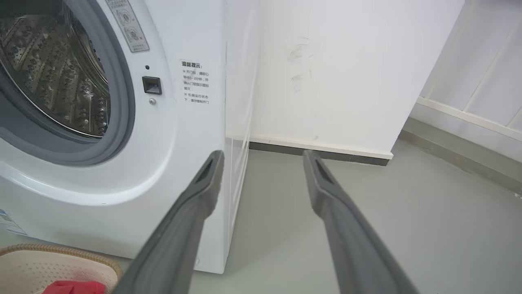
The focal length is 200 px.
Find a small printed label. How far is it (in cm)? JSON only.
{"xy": [196, 79], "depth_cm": 23.3}
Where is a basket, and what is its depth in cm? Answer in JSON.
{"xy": [76, 262], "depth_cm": 38.4}
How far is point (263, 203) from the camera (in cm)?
73.8
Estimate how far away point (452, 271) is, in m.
0.557
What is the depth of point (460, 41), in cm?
107.2
